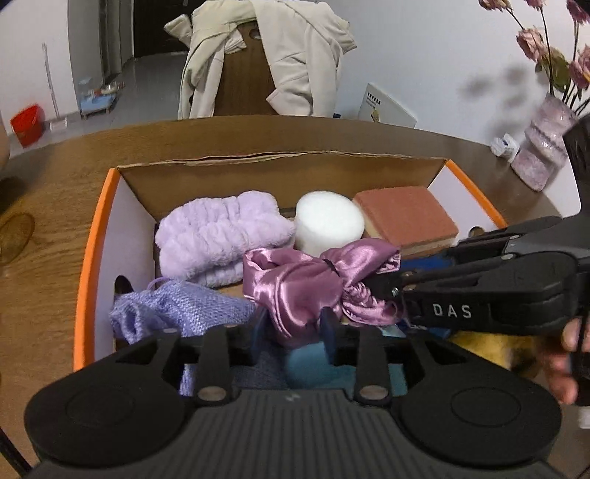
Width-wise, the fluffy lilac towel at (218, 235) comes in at 2.5 inches.
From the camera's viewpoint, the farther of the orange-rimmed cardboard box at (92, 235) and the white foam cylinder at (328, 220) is the white foam cylinder.
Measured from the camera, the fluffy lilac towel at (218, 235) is 7.3 inches away.
